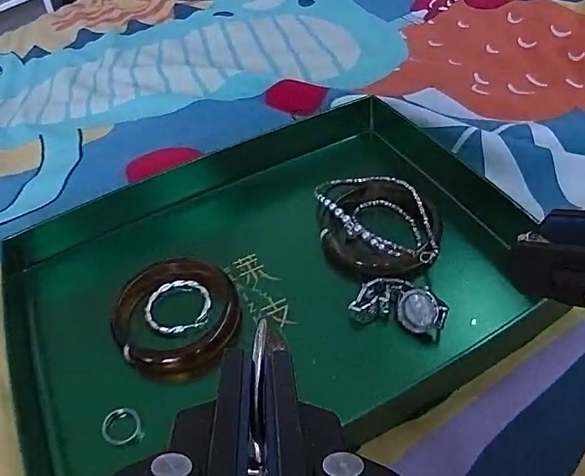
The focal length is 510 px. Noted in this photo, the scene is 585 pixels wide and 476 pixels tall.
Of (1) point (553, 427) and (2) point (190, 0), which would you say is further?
(2) point (190, 0)

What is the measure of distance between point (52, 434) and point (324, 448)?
0.213 metres

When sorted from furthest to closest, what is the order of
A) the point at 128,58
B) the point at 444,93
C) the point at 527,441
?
the point at 128,58 → the point at 444,93 → the point at 527,441

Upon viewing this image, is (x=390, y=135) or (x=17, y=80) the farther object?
(x=17, y=80)

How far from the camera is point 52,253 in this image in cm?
33.4

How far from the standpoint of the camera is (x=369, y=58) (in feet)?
1.587

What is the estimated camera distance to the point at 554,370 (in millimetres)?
235

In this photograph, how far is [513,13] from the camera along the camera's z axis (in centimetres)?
44.8

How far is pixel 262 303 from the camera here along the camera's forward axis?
0.964 ft

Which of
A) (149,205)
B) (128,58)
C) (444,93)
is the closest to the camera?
(149,205)

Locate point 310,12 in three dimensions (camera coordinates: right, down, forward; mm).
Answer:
(27, -287, 614)

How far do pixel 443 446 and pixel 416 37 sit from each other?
16.59 inches

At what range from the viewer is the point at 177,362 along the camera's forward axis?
26.2cm

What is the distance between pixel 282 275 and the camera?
30.8 centimetres

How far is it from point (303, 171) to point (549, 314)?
204mm

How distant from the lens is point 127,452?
23.2 centimetres

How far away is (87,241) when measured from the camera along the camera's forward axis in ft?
1.121

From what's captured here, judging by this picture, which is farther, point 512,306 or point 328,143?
point 328,143

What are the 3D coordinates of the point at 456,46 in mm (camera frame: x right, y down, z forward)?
(165, -188, 468)

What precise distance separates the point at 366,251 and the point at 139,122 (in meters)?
0.264

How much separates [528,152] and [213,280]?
233 millimetres

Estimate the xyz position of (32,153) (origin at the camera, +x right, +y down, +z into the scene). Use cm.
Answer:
(-25.2, -8.2, 44.9)

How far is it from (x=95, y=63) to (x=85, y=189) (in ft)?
0.913
